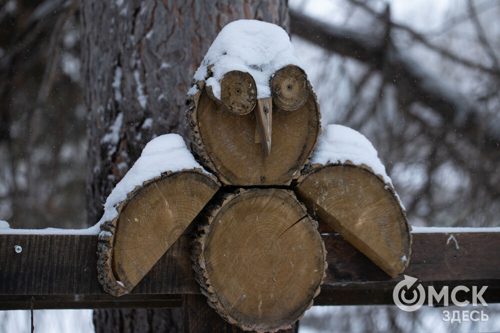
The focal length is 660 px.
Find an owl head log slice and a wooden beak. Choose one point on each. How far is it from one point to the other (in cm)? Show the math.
Owl head log slice: pixel (252, 107), depth ≈ 117.0 cm
Wooden beak: pixel (264, 123), depth ≈ 117.5 cm
Offset in the image plane ≈ 3.5 cm
Depth offset = 117.5 - 117.0 = 0.5 cm
Straight-line distance = √(offset in the image plane² + depth offset²) = √(3.5² + 0.5²) = 3.5 cm
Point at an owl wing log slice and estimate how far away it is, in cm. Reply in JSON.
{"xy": [149, 225], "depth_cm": 116.9}
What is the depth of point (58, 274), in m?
1.198
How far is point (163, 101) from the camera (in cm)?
166.9
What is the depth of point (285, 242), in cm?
121.8
